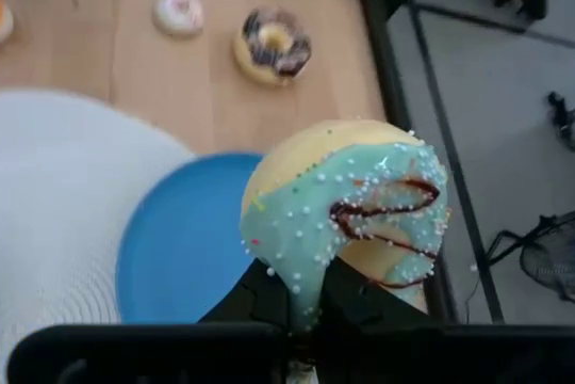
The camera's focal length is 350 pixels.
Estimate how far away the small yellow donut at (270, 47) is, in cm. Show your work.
Actual span ≈ 7.5 cm
Opposite edges: (242, 27), (304, 67)
Span in pixels = sqrt((304 - 242)^2 + (67 - 27)^2) = 74 px
Distance from the camera = focal length * actual span / span in pixels = 350 * 7.5 / 74 = 35.5 cm
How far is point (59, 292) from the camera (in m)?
0.247
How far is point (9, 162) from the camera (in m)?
0.261
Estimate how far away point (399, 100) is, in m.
0.412
